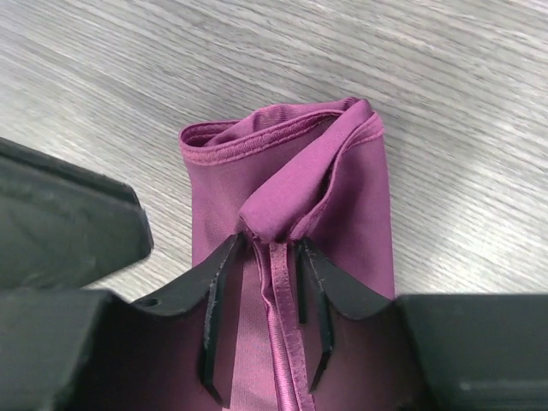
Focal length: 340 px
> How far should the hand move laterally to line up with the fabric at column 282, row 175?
0.6 cm to the right
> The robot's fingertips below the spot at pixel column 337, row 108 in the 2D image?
yes
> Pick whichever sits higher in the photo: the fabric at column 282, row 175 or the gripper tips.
the fabric at column 282, row 175
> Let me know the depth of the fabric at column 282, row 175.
13.2 cm
